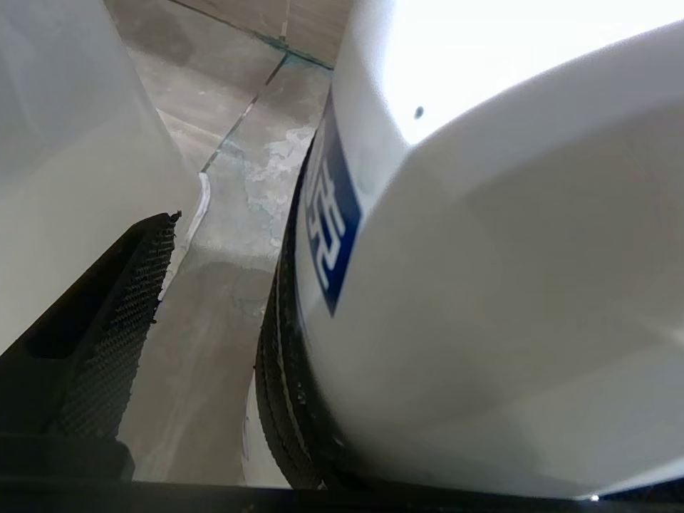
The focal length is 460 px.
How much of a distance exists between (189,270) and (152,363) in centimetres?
6.8

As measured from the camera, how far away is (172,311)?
0.926 feet

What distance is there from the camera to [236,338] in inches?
11.01

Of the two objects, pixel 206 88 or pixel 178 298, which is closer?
pixel 178 298

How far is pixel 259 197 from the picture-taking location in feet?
1.145

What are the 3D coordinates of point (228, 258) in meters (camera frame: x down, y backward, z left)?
(0.002, -0.312, 0.080)

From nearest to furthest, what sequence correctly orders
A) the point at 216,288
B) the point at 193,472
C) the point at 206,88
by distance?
the point at 193,472, the point at 216,288, the point at 206,88

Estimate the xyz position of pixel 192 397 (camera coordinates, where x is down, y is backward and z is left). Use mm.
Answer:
(80, -250, 85)

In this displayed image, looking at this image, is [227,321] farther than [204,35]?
No

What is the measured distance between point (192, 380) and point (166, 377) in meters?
0.015

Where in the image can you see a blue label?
(339, 228)

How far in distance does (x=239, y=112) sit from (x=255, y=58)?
0.232ft

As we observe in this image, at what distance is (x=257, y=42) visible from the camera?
431mm

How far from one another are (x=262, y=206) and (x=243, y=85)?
0.129 meters

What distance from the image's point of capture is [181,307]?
11.20 inches

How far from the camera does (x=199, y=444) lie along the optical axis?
238mm

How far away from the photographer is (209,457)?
0.774 feet

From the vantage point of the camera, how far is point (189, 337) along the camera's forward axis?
27.2cm
